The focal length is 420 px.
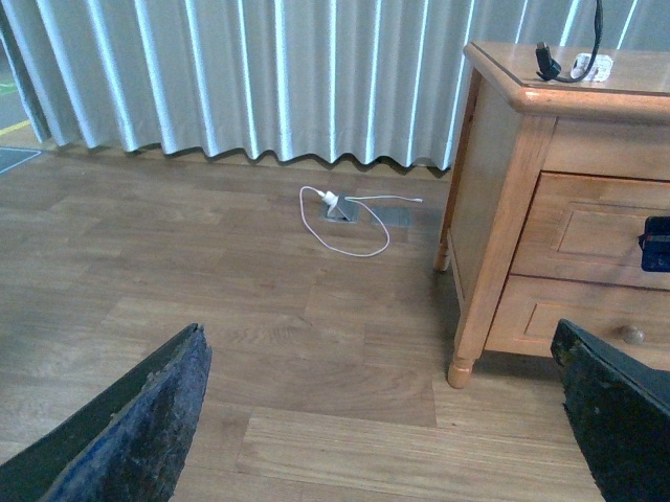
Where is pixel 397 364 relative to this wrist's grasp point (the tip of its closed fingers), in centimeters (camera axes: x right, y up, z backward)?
(10.9, -18.2, -68.8)

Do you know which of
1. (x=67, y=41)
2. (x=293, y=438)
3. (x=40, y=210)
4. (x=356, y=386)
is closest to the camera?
(x=293, y=438)

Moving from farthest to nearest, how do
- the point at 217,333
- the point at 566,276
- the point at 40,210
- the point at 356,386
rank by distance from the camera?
the point at 40,210, the point at 217,333, the point at 356,386, the point at 566,276

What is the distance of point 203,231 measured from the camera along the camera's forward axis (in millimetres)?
1147

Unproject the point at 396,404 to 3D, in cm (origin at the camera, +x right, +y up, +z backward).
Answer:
(10.5, -25.1, -71.1)

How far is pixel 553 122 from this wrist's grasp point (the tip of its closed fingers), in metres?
0.451

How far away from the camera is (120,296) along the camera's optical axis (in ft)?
3.025

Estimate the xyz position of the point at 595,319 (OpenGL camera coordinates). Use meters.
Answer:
(0.374, -0.090, -0.595)

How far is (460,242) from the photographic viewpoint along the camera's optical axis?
0.798m

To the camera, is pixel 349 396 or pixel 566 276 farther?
pixel 349 396

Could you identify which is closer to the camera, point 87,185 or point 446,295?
point 446,295

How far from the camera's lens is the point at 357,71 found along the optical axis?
1356 millimetres

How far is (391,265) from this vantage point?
1059mm

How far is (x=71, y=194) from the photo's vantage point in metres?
1.287

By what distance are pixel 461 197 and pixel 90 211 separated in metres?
1.028

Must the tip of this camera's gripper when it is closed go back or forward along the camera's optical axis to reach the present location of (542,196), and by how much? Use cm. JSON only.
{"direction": "forward", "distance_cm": 40.2}

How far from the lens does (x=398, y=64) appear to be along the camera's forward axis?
4.394 feet

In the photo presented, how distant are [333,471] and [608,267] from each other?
0.475 meters

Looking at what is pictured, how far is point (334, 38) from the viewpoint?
1.285 metres

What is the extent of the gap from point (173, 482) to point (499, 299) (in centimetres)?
58.2

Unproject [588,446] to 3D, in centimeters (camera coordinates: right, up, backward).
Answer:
(5.2, -3.9, -8.5)

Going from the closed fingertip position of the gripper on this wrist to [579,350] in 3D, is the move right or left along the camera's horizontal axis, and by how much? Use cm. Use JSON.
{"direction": "right", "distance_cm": 4.3}

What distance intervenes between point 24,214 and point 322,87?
974 mm

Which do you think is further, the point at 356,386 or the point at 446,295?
the point at 446,295

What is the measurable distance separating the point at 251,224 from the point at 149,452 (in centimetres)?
114.1

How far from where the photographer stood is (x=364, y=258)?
1076 millimetres

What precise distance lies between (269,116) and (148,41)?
443 millimetres
